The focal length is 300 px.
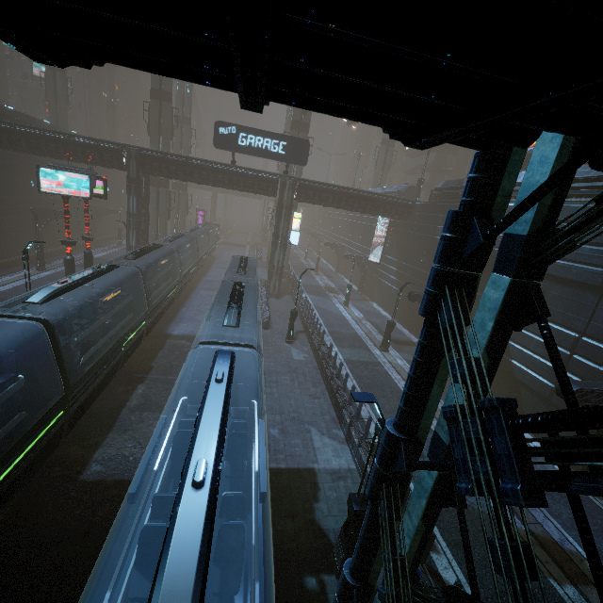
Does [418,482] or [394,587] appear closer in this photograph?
[394,587]

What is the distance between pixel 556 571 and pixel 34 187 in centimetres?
4848

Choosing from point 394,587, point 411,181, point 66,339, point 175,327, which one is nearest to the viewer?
point 394,587

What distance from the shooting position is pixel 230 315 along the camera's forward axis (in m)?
11.5

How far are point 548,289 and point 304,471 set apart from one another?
51.6 ft

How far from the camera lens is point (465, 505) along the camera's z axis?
4.38m

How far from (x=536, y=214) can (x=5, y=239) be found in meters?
41.6

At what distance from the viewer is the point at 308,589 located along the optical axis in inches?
313

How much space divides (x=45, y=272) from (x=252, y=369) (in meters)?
28.8

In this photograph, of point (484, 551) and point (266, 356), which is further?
point (266, 356)

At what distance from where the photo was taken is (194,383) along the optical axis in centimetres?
857

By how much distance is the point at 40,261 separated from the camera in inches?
1094

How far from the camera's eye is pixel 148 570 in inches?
187

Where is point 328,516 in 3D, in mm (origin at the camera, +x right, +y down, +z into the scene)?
(886, 7107, 9953)

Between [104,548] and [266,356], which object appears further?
[266,356]

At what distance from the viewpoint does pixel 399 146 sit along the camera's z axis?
240ft

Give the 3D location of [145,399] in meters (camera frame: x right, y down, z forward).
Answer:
(-7.99, 5.04, 15.45)

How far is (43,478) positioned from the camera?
10719mm

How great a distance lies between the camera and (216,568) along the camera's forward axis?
16.2 feet

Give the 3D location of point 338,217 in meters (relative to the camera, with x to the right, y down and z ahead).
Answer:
(7.11, -16.12, 57.62)

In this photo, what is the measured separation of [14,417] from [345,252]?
4661 centimetres

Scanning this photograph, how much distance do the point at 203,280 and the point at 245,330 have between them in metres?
27.6

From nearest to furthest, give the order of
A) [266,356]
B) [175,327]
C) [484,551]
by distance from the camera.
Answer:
[484,551]
[266,356]
[175,327]
